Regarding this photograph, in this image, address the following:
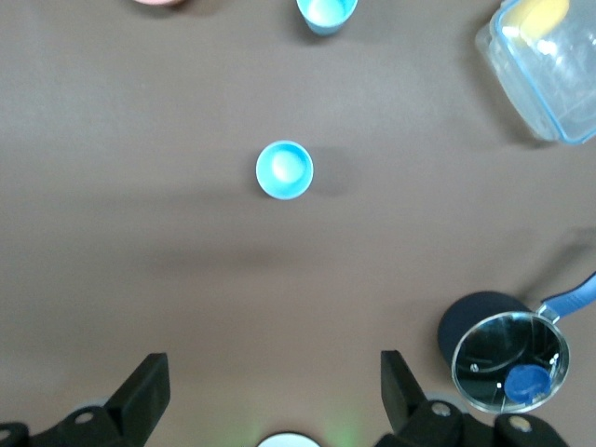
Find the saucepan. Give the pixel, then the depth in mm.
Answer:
(507,358), 545 mm

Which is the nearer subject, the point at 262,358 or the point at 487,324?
the point at 487,324

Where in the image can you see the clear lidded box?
(540, 71)

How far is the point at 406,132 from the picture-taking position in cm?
54.1

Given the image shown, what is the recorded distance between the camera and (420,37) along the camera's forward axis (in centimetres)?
50.7

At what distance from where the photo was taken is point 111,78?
21.31 inches

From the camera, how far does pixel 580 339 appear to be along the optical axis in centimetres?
60.1

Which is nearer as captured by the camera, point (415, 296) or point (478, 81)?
point (478, 81)

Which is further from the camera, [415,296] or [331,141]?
[415,296]

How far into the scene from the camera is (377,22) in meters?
0.505

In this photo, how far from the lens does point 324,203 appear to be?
0.573m

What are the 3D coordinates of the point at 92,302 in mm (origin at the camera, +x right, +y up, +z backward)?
(-367, -136, -632)

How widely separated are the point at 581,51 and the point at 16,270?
3.012 ft

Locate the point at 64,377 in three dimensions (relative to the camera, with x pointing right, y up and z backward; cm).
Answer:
(-44.4, -28.7, -67.1)

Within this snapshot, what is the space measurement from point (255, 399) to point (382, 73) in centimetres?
59.8

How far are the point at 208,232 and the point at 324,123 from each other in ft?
0.838

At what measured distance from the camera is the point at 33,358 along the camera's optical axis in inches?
26.16

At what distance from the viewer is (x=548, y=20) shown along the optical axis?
1.447ft

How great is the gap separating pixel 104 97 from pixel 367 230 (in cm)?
45.7
